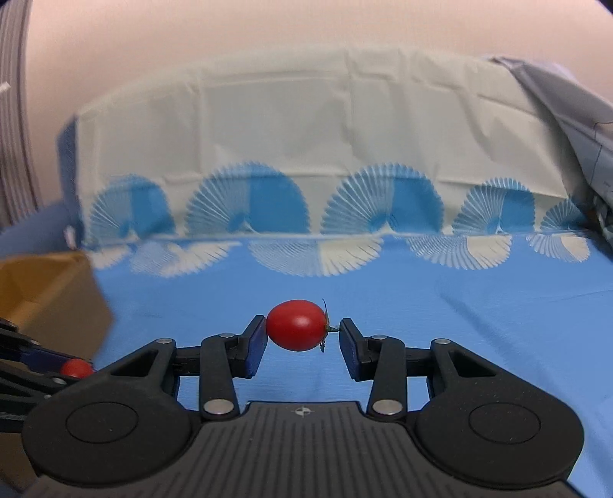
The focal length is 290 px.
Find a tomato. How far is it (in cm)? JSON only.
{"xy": [297, 325], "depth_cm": 13.4}
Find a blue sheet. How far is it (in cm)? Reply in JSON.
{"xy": [533, 313], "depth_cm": 32.9}
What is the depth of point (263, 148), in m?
0.561
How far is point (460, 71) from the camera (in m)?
0.487
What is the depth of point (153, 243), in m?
0.614
